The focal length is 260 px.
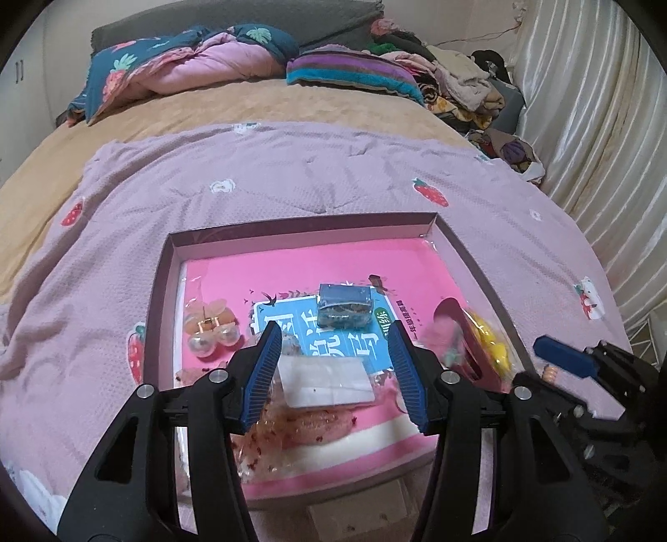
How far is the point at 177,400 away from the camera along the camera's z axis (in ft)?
0.214

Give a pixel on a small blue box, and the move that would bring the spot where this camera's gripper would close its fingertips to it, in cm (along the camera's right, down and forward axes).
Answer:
(343, 306), offset (0.8, -0.3, 6.7)

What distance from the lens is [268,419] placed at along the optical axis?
13.3cm

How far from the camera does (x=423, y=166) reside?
442 millimetres

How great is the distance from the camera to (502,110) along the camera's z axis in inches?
49.34

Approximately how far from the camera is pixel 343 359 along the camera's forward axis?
18.1 centimetres

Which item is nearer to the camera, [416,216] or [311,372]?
[311,372]

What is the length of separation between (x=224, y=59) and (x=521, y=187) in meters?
1.151

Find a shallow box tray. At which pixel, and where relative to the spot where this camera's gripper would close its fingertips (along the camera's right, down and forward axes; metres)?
(160, 284), offset (-0.146, -0.019, 0.052)

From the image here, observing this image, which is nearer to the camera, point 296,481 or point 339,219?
point 296,481

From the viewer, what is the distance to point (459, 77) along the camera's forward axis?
1149 millimetres

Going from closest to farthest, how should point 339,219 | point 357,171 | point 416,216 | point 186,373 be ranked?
point 186,373, point 339,219, point 416,216, point 357,171

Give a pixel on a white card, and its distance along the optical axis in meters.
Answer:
(325, 382), 0.158 meters

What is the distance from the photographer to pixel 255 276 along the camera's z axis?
0.236 meters

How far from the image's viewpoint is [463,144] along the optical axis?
644 millimetres

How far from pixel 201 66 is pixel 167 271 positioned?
40.06 inches

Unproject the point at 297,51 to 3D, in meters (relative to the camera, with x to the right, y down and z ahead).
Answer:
(-0.160, -0.966, 0.852)

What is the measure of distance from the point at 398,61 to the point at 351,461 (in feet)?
5.446

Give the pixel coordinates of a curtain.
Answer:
[591, 104]

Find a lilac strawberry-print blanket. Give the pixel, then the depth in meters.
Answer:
[333, 175], 0.362 meters

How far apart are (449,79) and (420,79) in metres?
0.223

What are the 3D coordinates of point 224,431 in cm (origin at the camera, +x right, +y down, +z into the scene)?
(-3.0, 4.6, 5.6)
